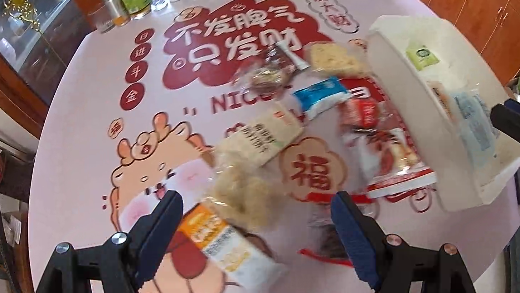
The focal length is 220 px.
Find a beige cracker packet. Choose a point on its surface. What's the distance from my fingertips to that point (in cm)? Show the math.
Where the fingertips would meet: at (253, 193), depth ~ 13.1 cm
Beige cracker packet: at (264, 137), depth ~ 27.3 cm
Forward = object depth - fingertip depth = 27.3 - 13.1 = 14.2 cm
Right of the fingertips ~ 1.3 cm
Down from the fingertips ~ -3.2 cm
Straight-line distance = sqrt(forward**2 + right**2 + down**2) = sqrt(14.2**2 + 1.3**2 + (-3.2)**2) = 14.6 cm
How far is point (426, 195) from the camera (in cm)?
22.3
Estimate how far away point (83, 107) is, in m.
0.36
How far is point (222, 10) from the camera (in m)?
0.46
